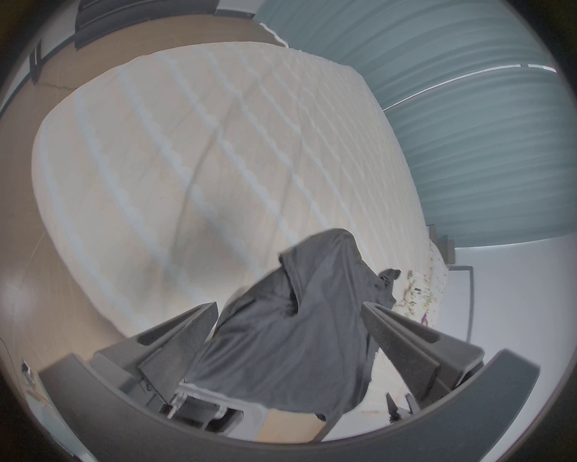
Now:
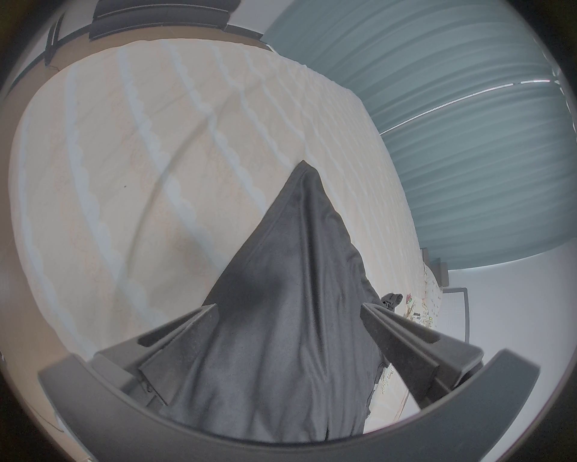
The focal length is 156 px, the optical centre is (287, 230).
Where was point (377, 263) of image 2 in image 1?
[375, 240]
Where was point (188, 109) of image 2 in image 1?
[197, 124]
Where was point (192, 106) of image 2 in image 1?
[200, 121]
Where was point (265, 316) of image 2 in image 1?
[273, 285]
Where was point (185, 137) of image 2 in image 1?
[200, 151]
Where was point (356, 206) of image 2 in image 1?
[353, 190]
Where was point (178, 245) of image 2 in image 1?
[207, 237]
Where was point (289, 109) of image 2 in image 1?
[286, 105]
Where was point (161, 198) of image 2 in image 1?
[190, 204]
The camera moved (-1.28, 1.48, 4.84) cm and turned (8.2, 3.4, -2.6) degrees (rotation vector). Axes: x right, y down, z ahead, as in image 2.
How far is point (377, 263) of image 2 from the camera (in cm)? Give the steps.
In image 1: (375, 240)
Lens distortion: too large to triangulate
Estimated depth ≈ 37.4 cm
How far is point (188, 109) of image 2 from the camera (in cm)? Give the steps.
In image 1: (197, 124)
Lens distortion: too large to triangulate
Estimated depth ≈ 13.2 cm
